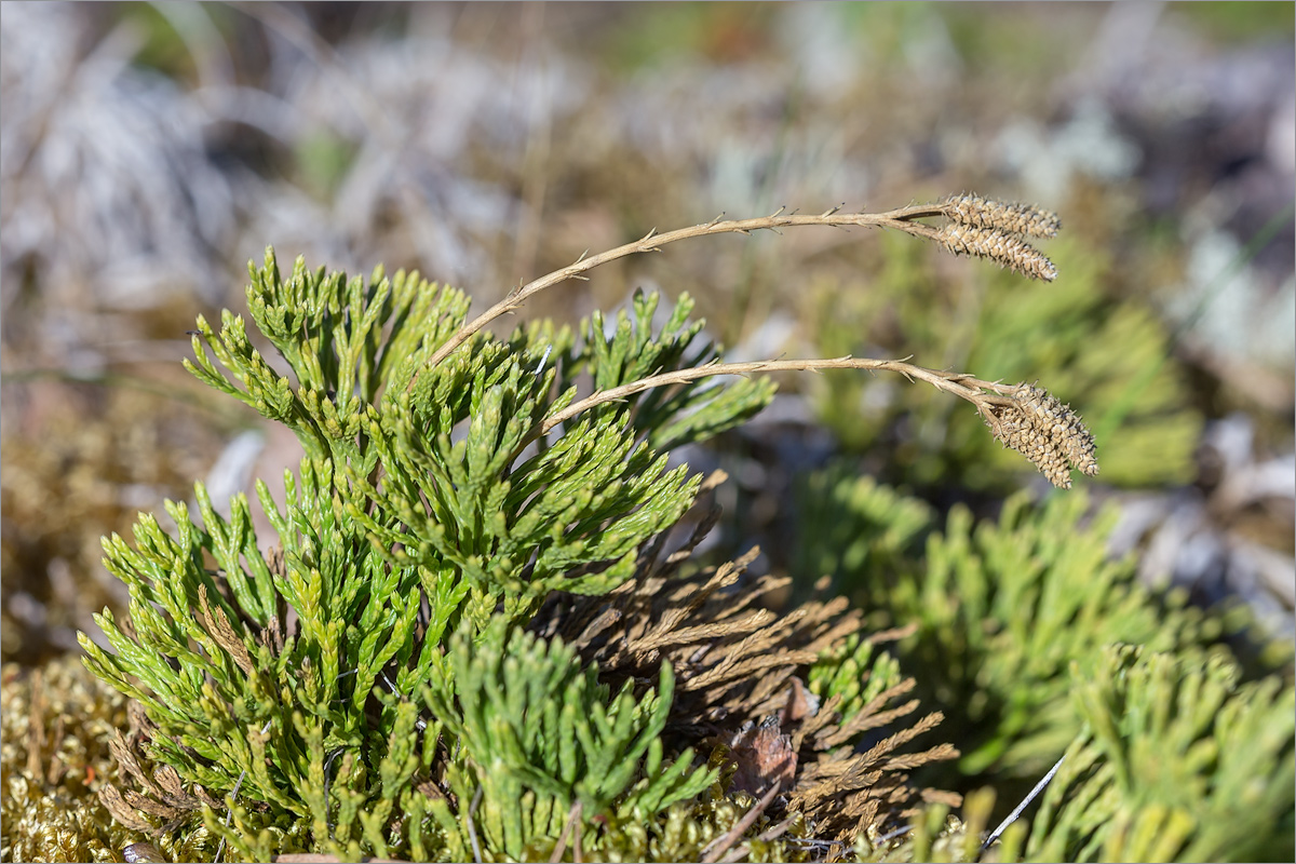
range the thin beige stalk at pixel (691, 232) to the curved dry stalk at pixel (990, 397) ... 1.9 inches.
real length of the thin beige stalk at pixel (691, 232) ... 3.1 inches.
camera-to-thin beige stalk at pixel (691, 232) distance ... 5.8 inches.
the curved dry stalk at pixel (990, 397) distance to camera ... 5.9 inches.
